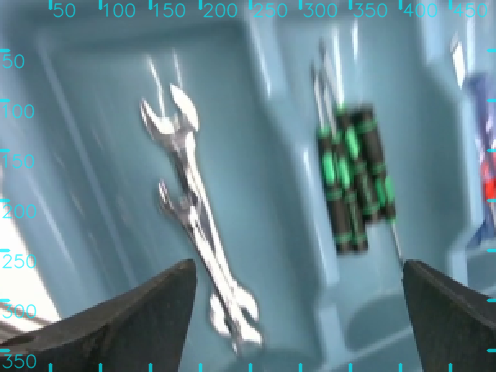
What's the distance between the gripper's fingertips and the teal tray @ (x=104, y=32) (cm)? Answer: 16 centimetres
